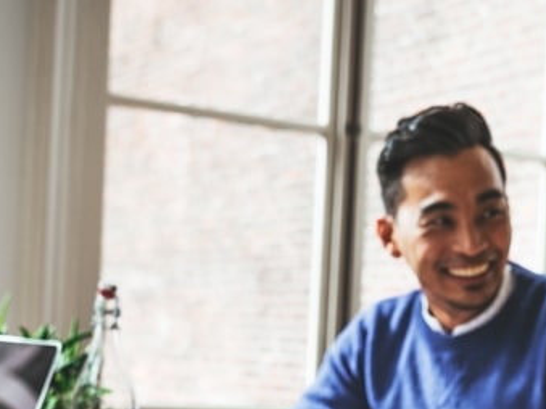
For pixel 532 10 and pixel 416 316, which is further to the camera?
pixel 532 10

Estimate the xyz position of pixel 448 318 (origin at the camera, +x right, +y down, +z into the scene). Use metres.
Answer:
(0.30, 0.19, 2.05)

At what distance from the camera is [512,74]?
3419 millimetres

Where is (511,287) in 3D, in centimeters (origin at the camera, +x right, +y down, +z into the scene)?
(40, 14, 202)

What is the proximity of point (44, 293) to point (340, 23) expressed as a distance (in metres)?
1.05

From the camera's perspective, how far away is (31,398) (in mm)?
1600

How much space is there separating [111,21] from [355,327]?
39.0 inches

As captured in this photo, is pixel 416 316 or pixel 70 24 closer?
pixel 416 316

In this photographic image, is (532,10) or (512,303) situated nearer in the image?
(512,303)

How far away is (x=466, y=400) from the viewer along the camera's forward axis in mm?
1959

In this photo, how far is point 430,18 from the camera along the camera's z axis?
3.29 meters

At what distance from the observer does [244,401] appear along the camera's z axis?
303 centimetres

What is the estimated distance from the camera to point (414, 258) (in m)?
2.03

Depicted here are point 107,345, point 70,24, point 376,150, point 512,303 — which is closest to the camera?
point 107,345

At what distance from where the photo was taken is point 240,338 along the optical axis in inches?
119

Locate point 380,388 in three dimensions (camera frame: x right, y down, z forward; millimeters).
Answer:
(189, 324, 2107)

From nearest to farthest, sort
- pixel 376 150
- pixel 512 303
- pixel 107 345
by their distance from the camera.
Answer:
pixel 107 345 → pixel 512 303 → pixel 376 150

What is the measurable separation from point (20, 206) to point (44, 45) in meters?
0.34

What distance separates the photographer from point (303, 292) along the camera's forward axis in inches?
122

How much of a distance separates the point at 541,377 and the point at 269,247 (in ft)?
4.11

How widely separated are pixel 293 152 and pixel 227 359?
55cm

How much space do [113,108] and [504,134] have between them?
1209mm

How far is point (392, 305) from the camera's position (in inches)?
86.4
